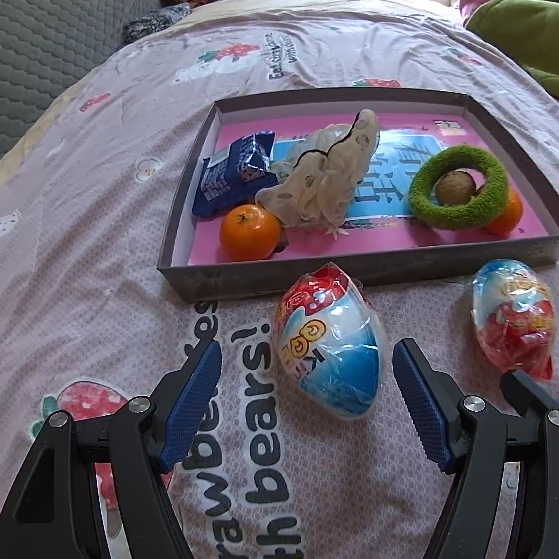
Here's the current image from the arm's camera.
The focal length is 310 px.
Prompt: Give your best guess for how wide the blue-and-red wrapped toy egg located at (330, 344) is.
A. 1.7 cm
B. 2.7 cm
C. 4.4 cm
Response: C.

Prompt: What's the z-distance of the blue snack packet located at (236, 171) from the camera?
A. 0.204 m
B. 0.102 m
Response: A.

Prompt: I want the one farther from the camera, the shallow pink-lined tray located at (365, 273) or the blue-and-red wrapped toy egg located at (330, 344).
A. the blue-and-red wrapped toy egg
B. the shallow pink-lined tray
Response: B.

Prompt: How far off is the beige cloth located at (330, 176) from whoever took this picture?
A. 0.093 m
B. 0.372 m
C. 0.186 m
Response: C.

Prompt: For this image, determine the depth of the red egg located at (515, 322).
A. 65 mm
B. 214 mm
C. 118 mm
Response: C.

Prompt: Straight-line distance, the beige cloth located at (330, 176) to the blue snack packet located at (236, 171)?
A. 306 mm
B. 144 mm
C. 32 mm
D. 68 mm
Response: D.

